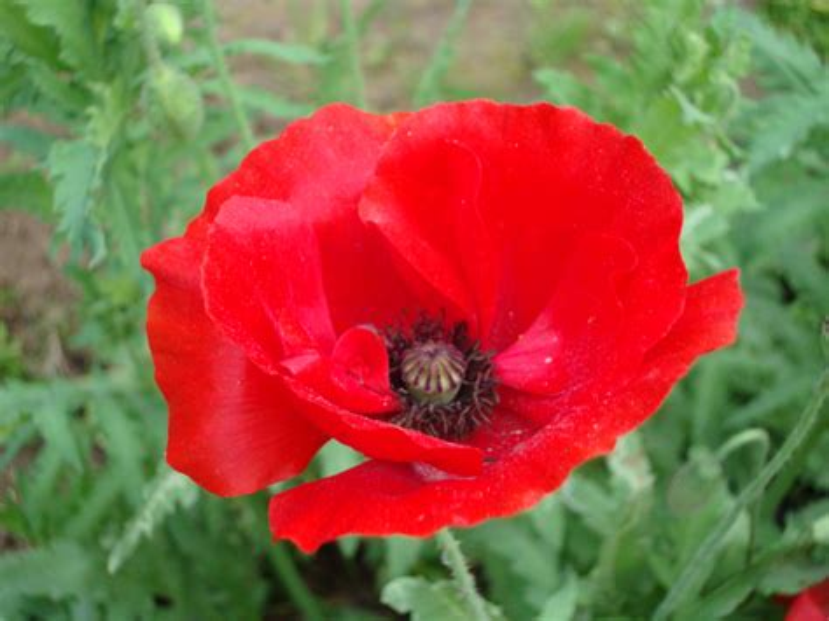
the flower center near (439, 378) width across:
2 centimetres
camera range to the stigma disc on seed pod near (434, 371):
27 centimetres
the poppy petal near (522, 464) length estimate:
6 centimetres
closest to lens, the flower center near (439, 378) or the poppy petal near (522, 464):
the poppy petal
